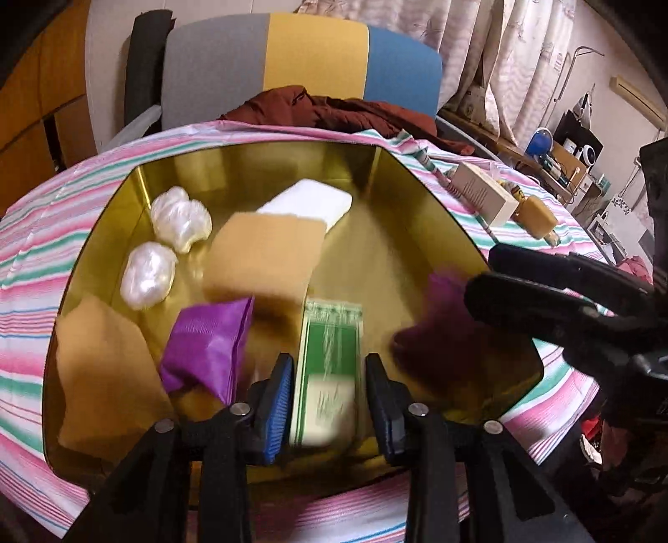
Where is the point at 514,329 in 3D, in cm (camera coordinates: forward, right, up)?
(7.2, 6.5, -1.3)

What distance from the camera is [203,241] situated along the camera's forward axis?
19.7cm

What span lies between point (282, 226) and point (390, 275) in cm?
9.9

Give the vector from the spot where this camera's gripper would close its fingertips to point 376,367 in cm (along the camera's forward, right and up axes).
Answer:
(-3.1, 2.0, 0.4)

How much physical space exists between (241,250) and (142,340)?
0.266 ft

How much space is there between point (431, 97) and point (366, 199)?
100.3cm

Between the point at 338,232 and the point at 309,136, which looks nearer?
the point at 338,232

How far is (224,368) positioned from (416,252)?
7.50 inches

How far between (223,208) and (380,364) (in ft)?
0.682

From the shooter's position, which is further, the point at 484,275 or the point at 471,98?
the point at 471,98

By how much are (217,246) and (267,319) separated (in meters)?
0.056

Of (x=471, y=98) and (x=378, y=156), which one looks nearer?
(x=378, y=156)

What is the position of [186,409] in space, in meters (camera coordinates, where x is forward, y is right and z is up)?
(0.117, -0.079, -0.066)

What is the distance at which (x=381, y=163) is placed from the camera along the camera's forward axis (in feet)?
0.833

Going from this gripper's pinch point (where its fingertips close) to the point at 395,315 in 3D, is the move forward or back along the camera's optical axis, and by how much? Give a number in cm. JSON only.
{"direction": "forward", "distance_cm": 5.1}

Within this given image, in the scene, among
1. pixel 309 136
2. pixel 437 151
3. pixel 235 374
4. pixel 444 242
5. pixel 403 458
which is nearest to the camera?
pixel 403 458

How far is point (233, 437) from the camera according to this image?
62 millimetres

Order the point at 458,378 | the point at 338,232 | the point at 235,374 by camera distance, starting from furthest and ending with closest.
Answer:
1. the point at 338,232
2. the point at 458,378
3. the point at 235,374

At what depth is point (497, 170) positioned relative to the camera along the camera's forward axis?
365 millimetres

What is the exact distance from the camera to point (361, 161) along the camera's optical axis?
265 mm

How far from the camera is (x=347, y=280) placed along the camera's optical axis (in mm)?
195

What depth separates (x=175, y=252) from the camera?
185 millimetres

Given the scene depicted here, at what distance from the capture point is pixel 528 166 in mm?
1001

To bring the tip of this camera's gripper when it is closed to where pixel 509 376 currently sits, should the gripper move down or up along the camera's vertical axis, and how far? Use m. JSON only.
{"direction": "down", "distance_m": 0.020}

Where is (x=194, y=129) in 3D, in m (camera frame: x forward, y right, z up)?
(0.345, -0.239, 0.290)

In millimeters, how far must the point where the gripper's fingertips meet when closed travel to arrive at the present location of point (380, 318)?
62

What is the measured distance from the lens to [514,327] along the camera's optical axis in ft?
0.234
